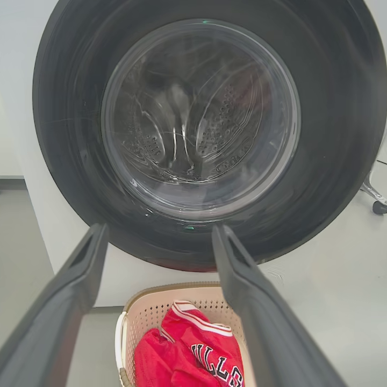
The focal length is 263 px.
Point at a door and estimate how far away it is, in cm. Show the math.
Position in the image: (68, 134)
Edge pixels: (37, 136), (382, 136)
Size in the image = 382 - 37 = 345 px
Real size: about 47.3 cm
Depth = focal length * real size / size in the image = 263 * 47.3 / 345 = 36.1 cm
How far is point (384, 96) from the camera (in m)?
0.30
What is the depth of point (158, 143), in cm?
46.3
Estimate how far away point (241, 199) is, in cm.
46.1
